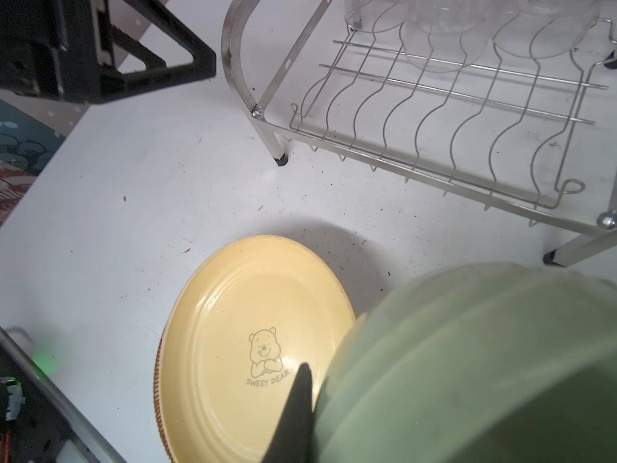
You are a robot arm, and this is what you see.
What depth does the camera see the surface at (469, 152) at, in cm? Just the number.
27.2
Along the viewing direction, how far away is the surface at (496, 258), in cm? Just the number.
23.8
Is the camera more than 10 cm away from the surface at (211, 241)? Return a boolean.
True
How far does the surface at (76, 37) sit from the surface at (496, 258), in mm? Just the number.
322
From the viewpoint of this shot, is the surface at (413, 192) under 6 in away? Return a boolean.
False
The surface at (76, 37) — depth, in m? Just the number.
0.119
